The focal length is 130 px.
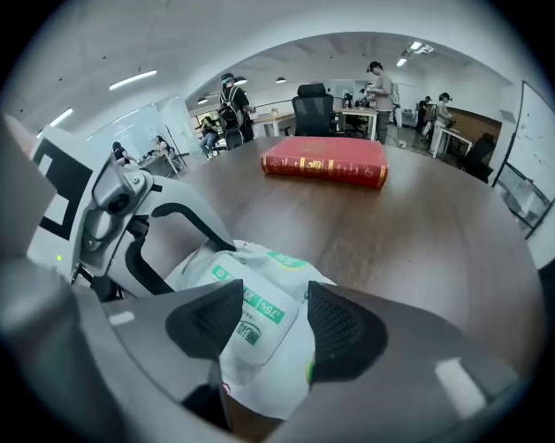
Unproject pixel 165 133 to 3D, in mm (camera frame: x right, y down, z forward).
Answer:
(-4180, -3265, 3540)

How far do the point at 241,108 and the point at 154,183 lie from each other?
2159 mm

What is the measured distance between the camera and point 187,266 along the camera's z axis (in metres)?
0.142

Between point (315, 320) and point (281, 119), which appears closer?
point (315, 320)

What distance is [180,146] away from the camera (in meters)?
4.186

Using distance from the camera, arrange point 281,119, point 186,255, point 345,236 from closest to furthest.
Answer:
point 345,236 < point 186,255 < point 281,119

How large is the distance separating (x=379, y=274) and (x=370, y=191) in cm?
16.9

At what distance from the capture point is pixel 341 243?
168 mm

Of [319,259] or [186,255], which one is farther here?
[186,255]

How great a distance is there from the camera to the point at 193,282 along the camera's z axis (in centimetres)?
12.4

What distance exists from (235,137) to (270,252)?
7.453 ft

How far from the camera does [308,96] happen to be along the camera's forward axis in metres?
1.336

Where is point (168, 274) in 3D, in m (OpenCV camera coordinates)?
(-0.183, 0.089, 0.180)

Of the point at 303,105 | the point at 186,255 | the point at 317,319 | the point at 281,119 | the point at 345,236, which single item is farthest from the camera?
the point at 281,119

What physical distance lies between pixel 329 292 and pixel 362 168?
0.240 metres

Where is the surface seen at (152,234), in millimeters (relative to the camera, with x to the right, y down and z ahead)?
(-317, 34, 266)

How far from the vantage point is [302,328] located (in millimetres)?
88

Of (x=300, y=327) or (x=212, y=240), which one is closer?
(x=300, y=327)

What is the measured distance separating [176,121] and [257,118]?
4299 millimetres

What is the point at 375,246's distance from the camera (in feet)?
0.503

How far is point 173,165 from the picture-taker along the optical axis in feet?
11.719

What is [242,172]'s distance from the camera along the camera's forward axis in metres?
0.390

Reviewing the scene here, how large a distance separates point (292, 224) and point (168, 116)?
6351 mm
